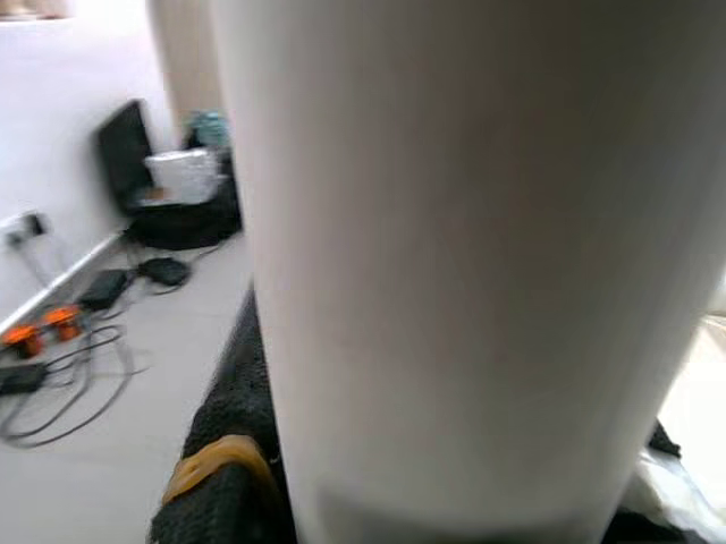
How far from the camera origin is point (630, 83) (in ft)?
0.119

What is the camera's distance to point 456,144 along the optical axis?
0.127 feet

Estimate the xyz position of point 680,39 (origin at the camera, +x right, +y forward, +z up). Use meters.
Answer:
(0.024, 0.036, 0.018)

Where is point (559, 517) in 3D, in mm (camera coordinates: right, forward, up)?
(26, 61, -34)

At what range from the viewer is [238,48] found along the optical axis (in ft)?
0.142

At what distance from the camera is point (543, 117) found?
37 mm

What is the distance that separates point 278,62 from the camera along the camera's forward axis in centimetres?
4.1

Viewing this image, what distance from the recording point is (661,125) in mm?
38

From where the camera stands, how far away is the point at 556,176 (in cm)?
3.9

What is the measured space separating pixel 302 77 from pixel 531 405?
39 millimetres

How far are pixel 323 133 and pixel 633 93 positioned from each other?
0.026 metres

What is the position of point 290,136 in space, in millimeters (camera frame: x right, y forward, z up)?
(-7, 43, 12)

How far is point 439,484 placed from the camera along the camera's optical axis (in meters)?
0.053

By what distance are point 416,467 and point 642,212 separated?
0.118 feet

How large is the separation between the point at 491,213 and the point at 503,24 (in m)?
0.015

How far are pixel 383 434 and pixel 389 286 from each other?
0.019 metres

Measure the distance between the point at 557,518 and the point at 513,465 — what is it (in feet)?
0.063

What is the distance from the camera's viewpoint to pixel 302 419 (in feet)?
0.191
